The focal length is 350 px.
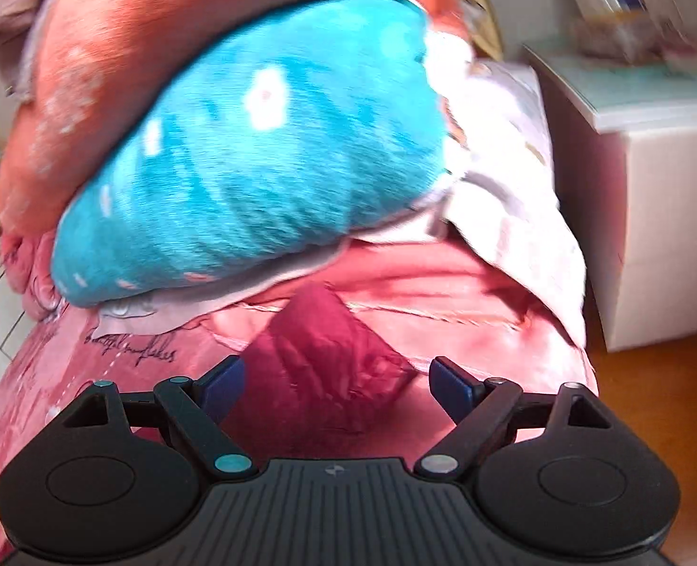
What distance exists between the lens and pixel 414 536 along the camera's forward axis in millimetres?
41

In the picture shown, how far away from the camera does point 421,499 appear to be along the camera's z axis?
0.159ft

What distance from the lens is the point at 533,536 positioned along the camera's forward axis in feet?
0.12

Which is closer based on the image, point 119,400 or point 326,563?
point 326,563

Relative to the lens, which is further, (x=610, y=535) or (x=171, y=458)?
(x=171, y=458)

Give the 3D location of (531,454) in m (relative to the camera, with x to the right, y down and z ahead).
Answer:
(0.036, 0.033, 0.056)

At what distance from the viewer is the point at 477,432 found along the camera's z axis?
6.9 cm

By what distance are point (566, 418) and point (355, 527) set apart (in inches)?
2.29

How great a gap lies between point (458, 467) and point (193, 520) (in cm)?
4.8

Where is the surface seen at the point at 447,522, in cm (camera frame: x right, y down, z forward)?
(1.5, 3.6, 4.3)

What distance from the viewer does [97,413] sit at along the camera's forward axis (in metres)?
0.07

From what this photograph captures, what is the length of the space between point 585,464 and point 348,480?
4.6cm

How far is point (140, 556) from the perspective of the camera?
0.105 feet

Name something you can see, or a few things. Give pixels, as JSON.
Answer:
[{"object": "white nightstand", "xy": [652, 166]}, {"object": "teal pillow", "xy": [245, 166]}]

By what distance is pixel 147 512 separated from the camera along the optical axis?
4.1 centimetres

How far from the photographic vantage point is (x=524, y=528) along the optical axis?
39 millimetres

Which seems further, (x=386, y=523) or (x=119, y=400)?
(x=119, y=400)

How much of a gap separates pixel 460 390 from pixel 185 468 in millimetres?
84
